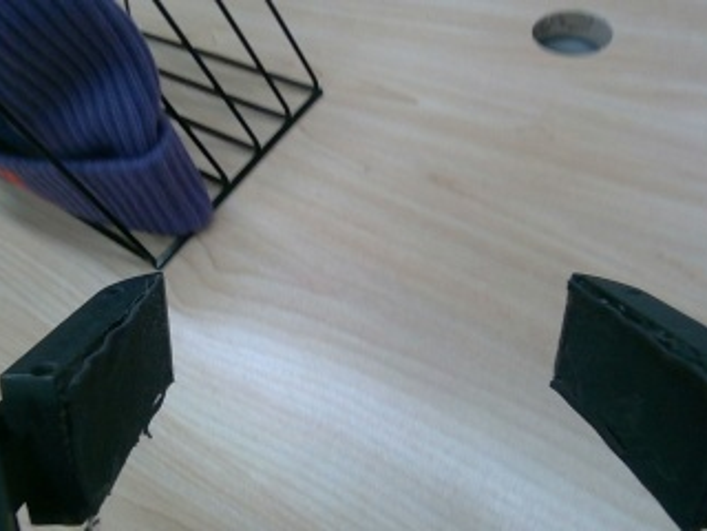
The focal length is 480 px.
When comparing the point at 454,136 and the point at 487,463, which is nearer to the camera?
the point at 487,463

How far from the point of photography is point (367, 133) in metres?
0.293

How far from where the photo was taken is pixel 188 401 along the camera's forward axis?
21.3cm

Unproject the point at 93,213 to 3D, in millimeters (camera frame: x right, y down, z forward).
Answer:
(-143, -29, 255)

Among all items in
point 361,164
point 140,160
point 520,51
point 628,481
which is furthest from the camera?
point 520,51

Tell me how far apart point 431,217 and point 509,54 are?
0.143 meters

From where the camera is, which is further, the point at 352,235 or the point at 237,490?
the point at 352,235

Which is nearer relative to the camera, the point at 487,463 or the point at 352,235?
the point at 487,463

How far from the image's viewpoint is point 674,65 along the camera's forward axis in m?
0.301

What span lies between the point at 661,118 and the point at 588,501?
21.3cm

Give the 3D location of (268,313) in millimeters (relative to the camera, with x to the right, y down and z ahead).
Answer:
(-42, 23, 234)

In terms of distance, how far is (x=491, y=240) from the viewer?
0.246 meters

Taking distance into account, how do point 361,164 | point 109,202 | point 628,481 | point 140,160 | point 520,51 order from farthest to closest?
point 520,51 → point 361,164 → point 109,202 → point 140,160 → point 628,481

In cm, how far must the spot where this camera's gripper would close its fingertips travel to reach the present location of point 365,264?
13.2

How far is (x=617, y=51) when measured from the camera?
1.022 feet

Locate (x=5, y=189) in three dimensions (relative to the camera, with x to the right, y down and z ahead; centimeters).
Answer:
(-22.9, -5.0, 29.9)

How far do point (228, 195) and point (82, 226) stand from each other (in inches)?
3.54

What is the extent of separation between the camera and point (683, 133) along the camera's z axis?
0.894 ft

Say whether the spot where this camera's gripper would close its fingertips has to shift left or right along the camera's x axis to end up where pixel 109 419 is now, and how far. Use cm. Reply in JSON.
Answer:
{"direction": "left", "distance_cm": 3.8}

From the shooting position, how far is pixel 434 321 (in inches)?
8.88

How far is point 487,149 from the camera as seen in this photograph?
0.912 ft

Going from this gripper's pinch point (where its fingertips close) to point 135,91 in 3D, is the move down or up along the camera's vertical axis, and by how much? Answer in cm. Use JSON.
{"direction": "up", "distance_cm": 8.2}

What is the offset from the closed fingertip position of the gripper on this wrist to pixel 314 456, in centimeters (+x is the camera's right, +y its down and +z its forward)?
(-1.7, 7.2, 8.5)

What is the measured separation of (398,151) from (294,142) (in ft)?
0.211

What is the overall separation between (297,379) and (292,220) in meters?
0.090

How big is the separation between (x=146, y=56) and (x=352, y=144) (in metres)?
0.127

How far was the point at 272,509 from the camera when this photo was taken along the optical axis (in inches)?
7.39
